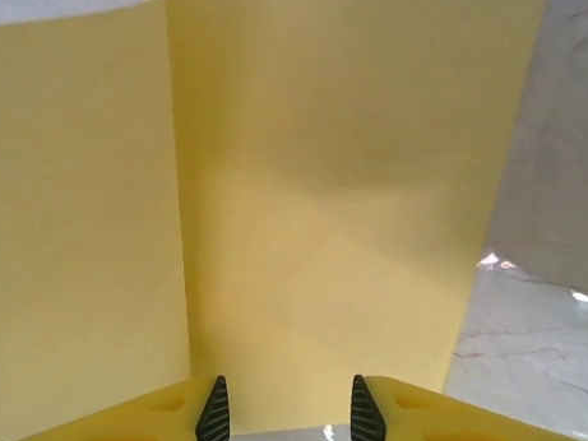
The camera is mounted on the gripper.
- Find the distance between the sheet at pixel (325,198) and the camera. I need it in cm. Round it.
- 12cm
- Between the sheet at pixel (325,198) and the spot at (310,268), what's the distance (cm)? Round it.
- 2cm
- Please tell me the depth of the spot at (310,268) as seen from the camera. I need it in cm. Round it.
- 14cm
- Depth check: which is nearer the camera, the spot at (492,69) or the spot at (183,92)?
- the spot at (492,69)
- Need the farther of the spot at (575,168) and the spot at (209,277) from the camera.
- the spot at (209,277)
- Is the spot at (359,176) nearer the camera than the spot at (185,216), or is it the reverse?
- the spot at (359,176)
